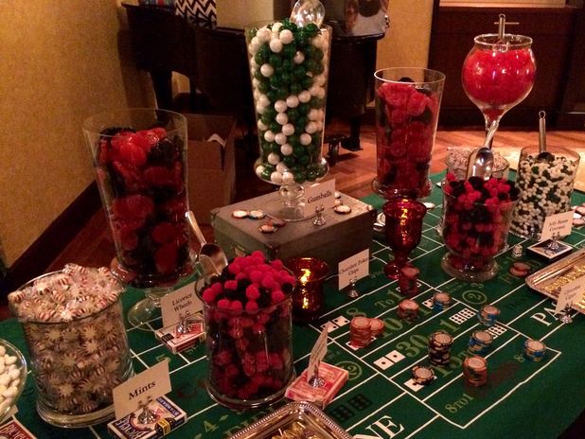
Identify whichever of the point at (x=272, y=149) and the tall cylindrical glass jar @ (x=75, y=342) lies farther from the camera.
Between the tall cylindrical glass jar @ (x=75, y=342) and the point at (x=272, y=149), the one that lies farther from the camera is the point at (x=272, y=149).

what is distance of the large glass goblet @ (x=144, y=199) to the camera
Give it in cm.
From where the picture was taken, the large glass goblet @ (x=144, y=199) is about 120.4cm away.

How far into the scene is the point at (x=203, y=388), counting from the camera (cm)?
The z-distance from the camera to the point at (x=203, y=388) is 118.3cm.

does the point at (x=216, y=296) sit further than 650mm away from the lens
Yes.

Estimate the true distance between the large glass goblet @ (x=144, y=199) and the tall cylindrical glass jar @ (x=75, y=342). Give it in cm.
Measured point to point, the large glass goblet @ (x=144, y=199) and the tall cylindrical glass jar @ (x=75, y=342) are 24.8cm apart.

